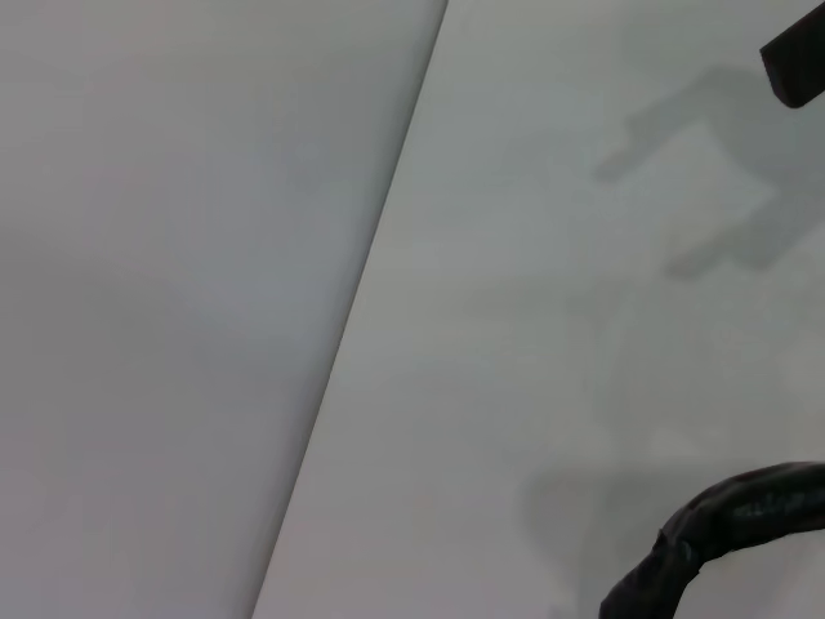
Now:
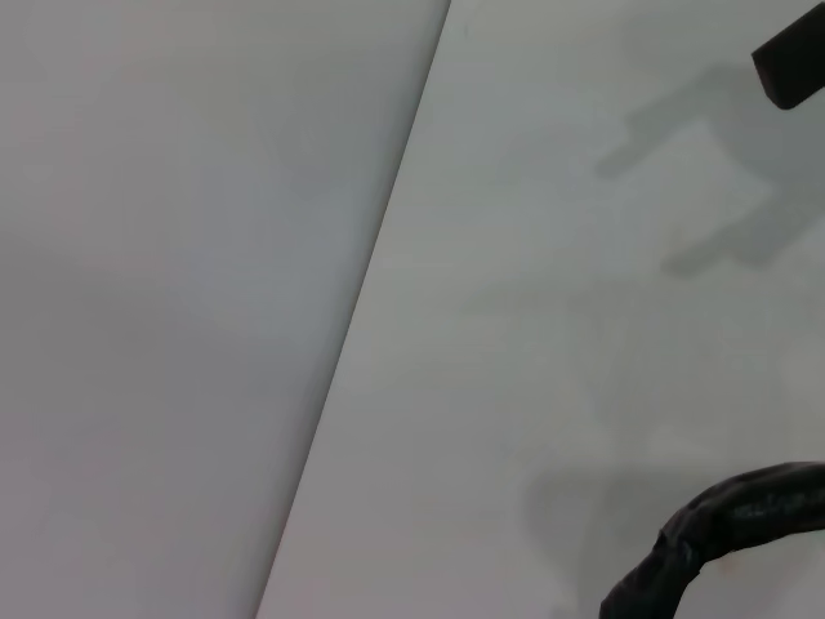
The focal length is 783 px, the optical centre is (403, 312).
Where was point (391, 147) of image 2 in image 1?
[388, 146]
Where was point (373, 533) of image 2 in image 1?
[370, 532]
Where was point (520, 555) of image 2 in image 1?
[518, 554]
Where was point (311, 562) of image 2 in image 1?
[308, 562]
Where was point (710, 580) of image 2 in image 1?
[708, 580]
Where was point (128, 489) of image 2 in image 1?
[125, 488]
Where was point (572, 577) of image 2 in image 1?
[571, 576]
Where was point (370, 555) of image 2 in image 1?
[368, 554]
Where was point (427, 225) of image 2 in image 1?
[425, 224]
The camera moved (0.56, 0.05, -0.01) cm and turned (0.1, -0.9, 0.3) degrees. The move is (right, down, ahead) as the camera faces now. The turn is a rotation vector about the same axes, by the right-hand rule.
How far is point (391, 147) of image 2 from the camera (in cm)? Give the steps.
Same point in image 1: (388, 146)
Lens distortion: small
Without the rotation = (388, 146) rotated by (-0.1, 0.9, -0.3) degrees = (399, 148)
Disparity in x = 399 - 391 = 8 px, too small to triangulate
Depth ≈ 49.3 cm
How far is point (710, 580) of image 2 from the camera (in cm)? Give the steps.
Same point in image 1: (708, 580)
Lens distortion: small
Without the rotation = (708, 580) rotated by (-0.1, 0.9, -0.3) degrees = (724, 582)
Disparity in x = 724 - 710 = 14 px
Pixels from centre = 724 - 403 = 321 px
Depth = (focal length × move right - pixels from centre × move ahead) / disparity = (783 × 0.56 - 321 × (-0.01)) / 14 = (438.48 - (-3.21)) / 14 = 441.69 / 14 = 31.5 cm
